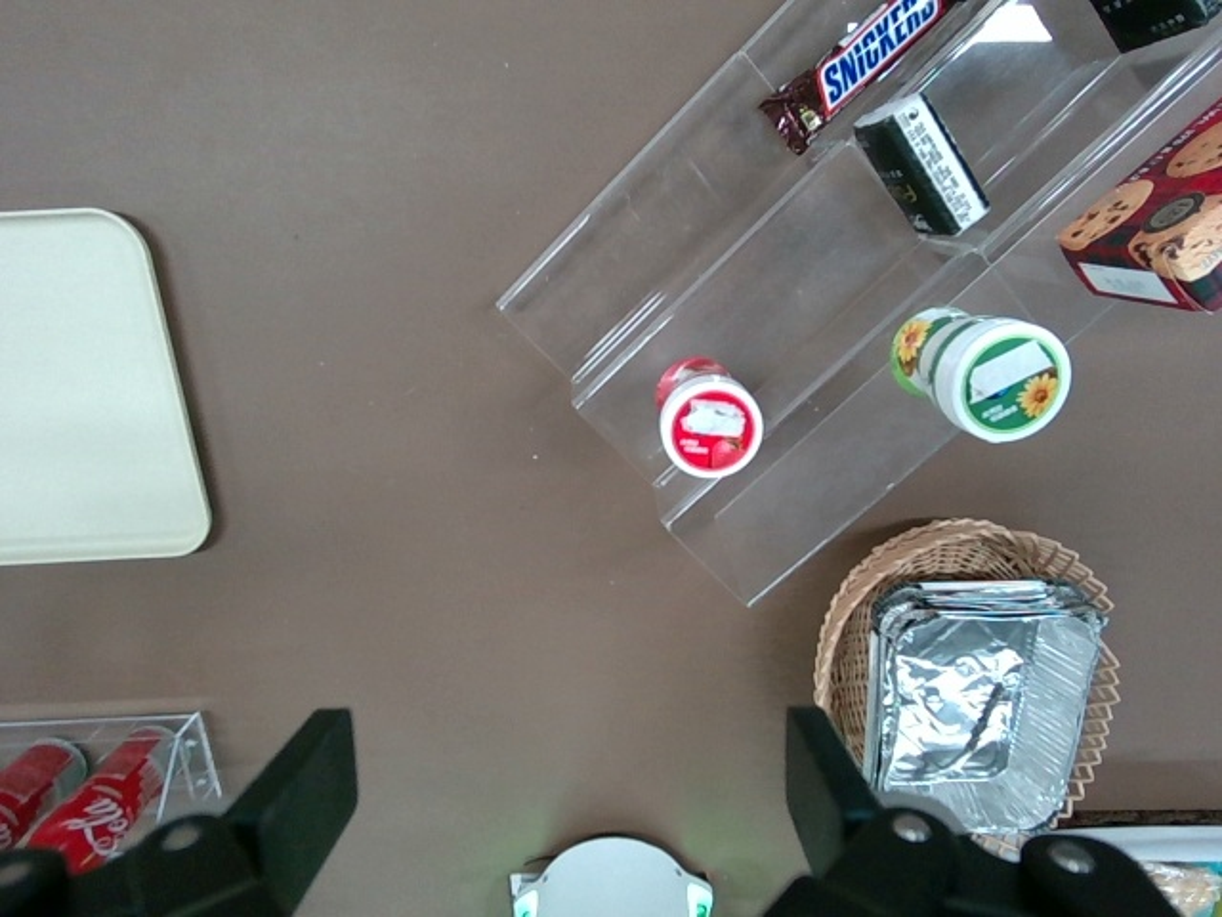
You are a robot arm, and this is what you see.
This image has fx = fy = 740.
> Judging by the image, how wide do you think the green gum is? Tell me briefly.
Roughly 53 millimetres.
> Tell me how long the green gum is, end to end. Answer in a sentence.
It's about 90 millimetres long.
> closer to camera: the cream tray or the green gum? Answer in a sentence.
The green gum is closest.
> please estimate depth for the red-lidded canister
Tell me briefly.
Roughly 394 millimetres.
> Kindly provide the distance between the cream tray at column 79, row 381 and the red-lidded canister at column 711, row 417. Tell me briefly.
About 486 millimetres apart.
